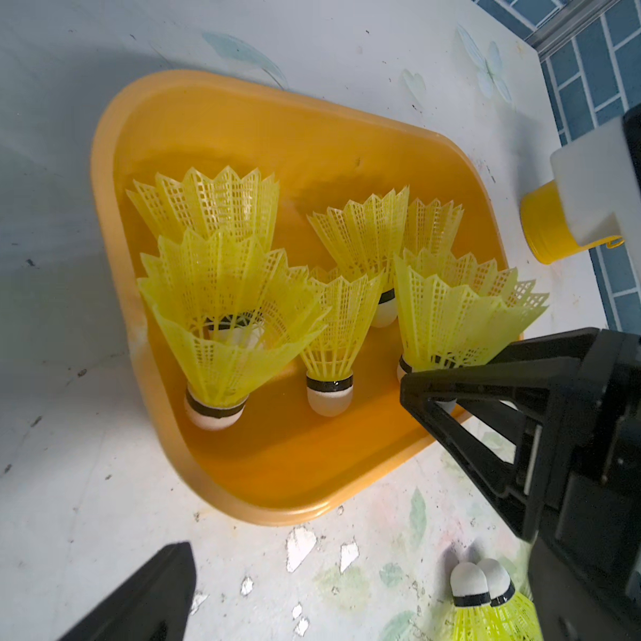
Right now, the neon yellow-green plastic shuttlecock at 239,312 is 109 millimeters from the gripper tips.
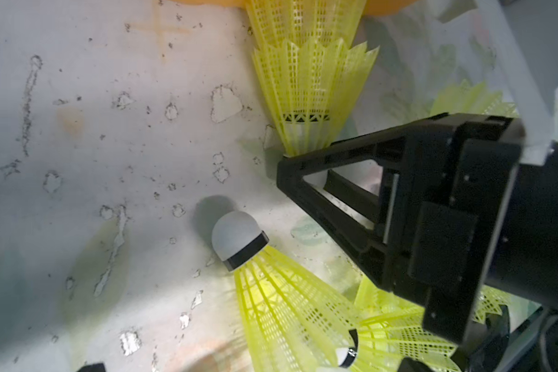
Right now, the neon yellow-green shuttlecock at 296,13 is 145 millimeters from the gripper tips.
